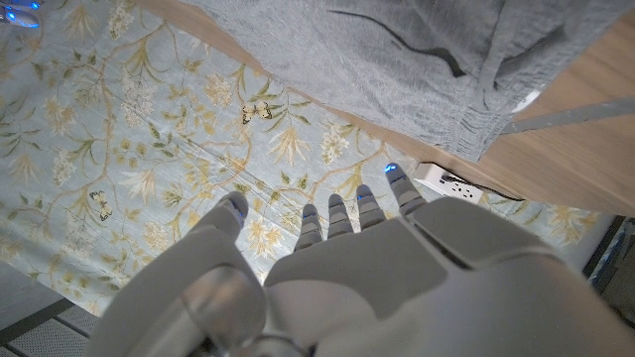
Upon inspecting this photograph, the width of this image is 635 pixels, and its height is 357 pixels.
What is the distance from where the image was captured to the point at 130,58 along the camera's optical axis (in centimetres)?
62.9

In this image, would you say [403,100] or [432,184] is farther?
[432,184]

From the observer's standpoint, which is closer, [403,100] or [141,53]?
[403,100]

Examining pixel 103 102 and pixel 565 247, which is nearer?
pixel 565 247

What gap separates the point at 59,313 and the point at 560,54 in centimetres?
215.0

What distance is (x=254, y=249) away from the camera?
63.7 centimetres

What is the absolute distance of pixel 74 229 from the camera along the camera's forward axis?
0.668m

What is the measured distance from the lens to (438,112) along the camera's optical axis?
267mm

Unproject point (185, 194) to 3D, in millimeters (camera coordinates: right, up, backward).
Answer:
(-371, -29, -641)

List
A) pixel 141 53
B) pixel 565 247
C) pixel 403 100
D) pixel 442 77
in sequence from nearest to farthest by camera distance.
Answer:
pixel 442 77 → pixel 403 100 → pixel 565 247 → pixel 141 53

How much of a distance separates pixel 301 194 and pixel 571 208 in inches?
25.87

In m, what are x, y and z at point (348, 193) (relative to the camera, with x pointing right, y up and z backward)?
(0.099, -0.025, -0.614)

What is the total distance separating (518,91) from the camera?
161 millimetres

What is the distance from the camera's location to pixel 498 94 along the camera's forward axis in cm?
17.1

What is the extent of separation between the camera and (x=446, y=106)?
24.7 cm

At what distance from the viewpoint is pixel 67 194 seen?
26.15 inches

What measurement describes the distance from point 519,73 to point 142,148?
0.803 metres

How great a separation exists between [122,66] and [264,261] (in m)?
0.652

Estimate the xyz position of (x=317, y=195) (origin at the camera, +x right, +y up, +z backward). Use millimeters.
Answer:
(11, -30, -619)

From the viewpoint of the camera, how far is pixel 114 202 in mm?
656

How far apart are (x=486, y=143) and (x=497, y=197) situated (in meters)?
0.373

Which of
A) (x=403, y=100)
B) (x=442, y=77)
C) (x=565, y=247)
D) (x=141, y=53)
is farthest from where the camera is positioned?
(x=141, y=53)

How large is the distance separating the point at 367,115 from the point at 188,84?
52.2cm
